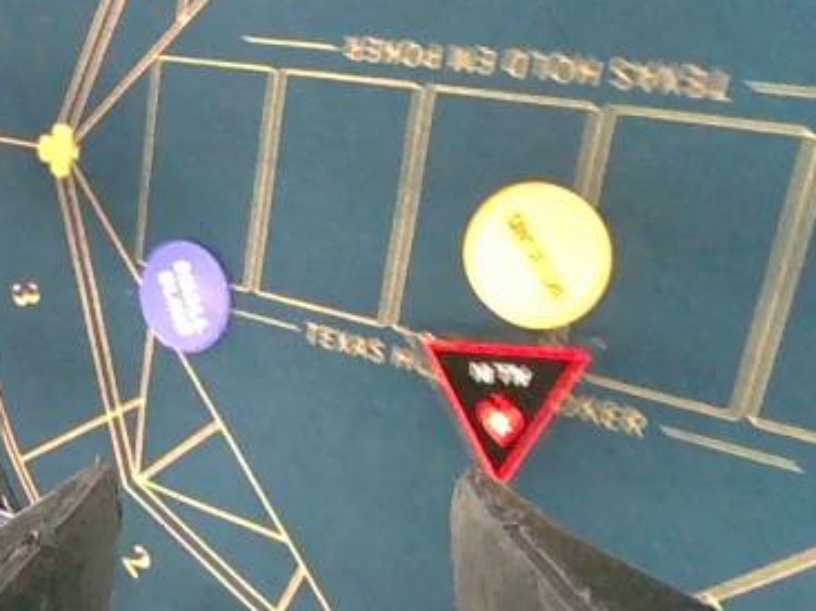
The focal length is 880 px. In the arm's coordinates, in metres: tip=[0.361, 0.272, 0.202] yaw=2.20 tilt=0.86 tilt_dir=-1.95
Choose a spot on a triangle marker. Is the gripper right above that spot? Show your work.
Triangle marker: pixel (508, 392)
Where the gripper would land: (559, 360)
Gap right in the picture ≈ -0.017 m
Gap up in the picture ≈ -0.013 m
Picture right, in the arm's axes = (cos(yaw), sin(yaw)) = (cos(2.20), sin(2.20)) = (-0.589, 0.808)
Picture up, in the arm's axes = (-sin(yaw), cos(yaw)) = (-0.808, -0.589)
Move = gap right · picture right + gap up · picture up = -0.017 · (-0.589, 0.808) + (-0.013) · (-0.808, -0.589) = (0.021, -0.006) m
New position = tip + move = (0.361, 0.272) + (0.021, -0.006) = (0.382, 0.266) m
Distance to move = √(0.021² + (-0.006)²) = 0.022 m
Lined up (within 0.02 m)? 0.022 ≥ 0.02, so no
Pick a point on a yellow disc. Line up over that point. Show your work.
Yellow disc: pixel (539, 243)
Where the gripper would land: (559, 360)
Gap right in the picture ≈ -0.010 m
Gap up in the picture ≈ 0.039 m
Picture right, in the arm's axes = (cos(yaw), sin(yaw)) = (cos(2.20), sin(2.20)) = (-0.589, 0.808)
Picture up, in the arm's axes = (-sin(yaw), cos(yaw)) = (-0.808, -0.589)
Move = gap right · picture right + gap up · picture up = -0.010 · (-0.589, 0.808) + 0.039 · (-0.808, -0.589) = (-0.026, -0.031) m
New position = tip + move = (0.361, 0.272) + (-0.026, -0.031) = (0.335, 0.241) m
Distance to move = √((-0.026)² + (-0.031)²) = 0.040 m
Lined up before the move (within 0.02 m)? 0.040 ≥ 0.02, so no
